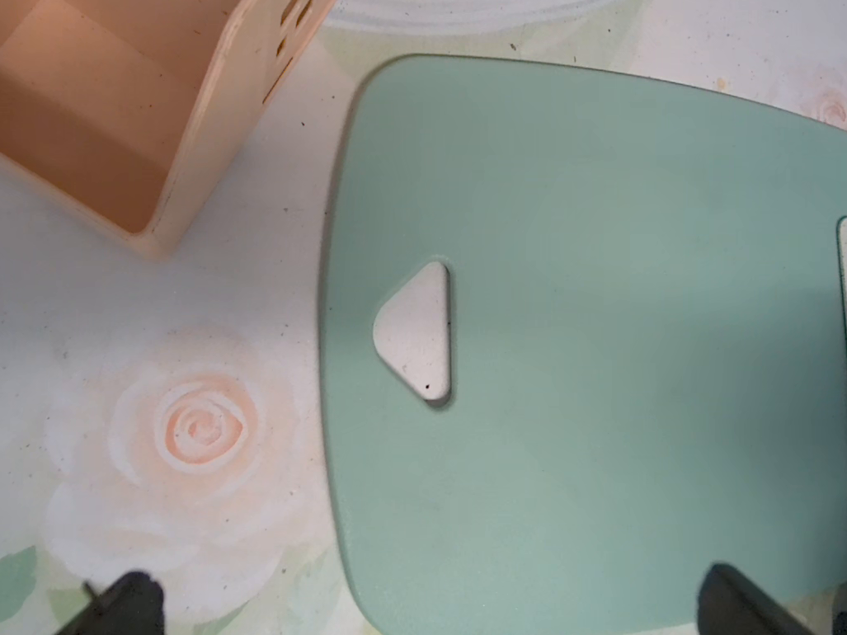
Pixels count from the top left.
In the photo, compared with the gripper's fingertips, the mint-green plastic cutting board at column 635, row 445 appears higher.
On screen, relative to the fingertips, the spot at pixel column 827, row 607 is lower.
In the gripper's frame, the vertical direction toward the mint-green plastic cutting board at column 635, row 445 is down.
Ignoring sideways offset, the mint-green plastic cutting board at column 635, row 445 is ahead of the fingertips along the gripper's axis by 13.0 centimeters.
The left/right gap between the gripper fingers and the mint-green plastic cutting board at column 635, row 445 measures 9.5 centimeters to the right.
